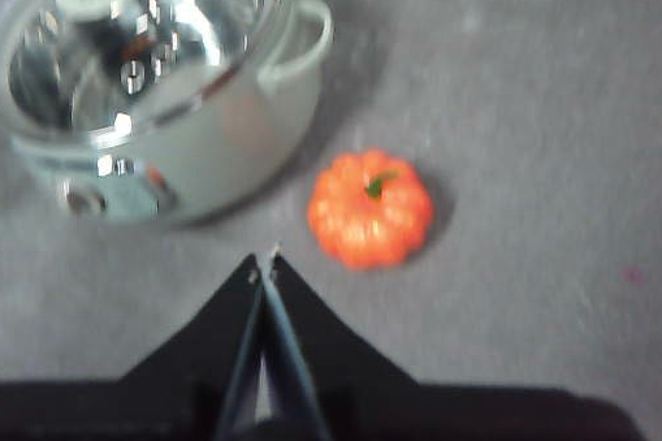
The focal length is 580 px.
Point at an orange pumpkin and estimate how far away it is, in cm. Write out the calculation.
Location: (371, 206)
Edges: (339, 158), (398, 263)
Apparent size = sqrt((398 - 339)**2 + (263 - 158)**2) = 120 px
Physical size ~ 8.1 cm
Distance = focal length * physical size / apparent size = 580 * 8.1 / 120 = 39.1 cm
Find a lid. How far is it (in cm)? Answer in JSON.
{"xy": [156, 20], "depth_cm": 52.4}
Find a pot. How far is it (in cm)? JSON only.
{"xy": [147, 60], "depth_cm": 54.3}
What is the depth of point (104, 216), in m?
0.42
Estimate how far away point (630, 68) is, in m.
0.44
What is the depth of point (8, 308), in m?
0.48
